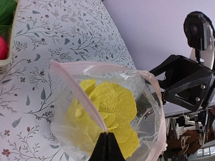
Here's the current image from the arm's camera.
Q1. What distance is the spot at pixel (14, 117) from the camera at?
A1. 0.189 metres

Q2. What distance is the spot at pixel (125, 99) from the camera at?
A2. 0.158 metres

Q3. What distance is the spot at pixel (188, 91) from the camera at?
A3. 0.148 metres

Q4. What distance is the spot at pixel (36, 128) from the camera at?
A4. 0.220 metres

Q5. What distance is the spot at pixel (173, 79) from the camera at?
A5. 0.182 metres

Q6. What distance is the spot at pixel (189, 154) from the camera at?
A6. 3.063 metres

